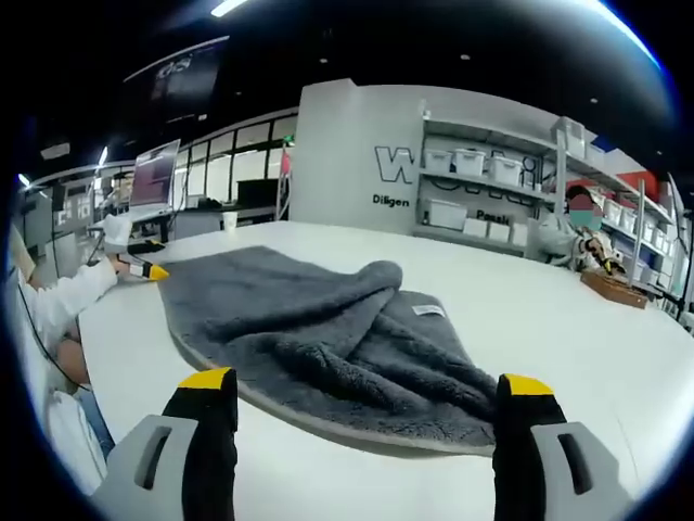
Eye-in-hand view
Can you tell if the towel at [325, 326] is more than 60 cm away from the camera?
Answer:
no
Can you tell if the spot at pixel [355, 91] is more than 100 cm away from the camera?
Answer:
yes
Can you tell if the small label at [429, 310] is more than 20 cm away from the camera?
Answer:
yes
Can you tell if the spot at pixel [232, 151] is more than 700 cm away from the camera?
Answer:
no
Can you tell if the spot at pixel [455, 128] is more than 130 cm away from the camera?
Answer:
yes
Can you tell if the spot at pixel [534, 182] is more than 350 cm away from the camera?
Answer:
no
